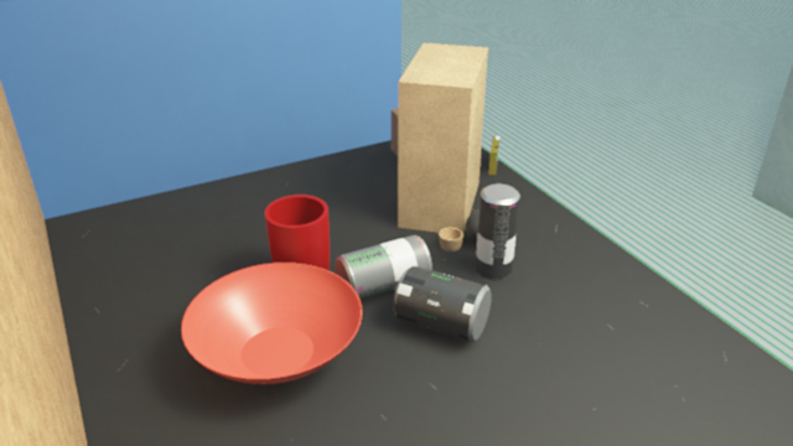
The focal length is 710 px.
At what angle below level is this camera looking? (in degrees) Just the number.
32

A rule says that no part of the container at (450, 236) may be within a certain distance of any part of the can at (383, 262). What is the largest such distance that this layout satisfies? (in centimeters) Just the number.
6

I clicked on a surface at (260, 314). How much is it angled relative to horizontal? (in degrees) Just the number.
36

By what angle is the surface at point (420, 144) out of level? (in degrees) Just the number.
90

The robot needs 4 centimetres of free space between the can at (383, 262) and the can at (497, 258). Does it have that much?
Yes.

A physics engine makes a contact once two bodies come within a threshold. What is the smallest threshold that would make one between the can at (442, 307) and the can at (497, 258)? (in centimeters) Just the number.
8

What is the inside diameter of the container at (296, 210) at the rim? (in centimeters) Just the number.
8

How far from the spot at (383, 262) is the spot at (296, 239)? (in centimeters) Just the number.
12

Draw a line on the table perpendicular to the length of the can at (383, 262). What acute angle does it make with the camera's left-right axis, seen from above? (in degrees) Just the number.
64

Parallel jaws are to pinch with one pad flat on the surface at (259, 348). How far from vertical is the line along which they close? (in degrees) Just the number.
0

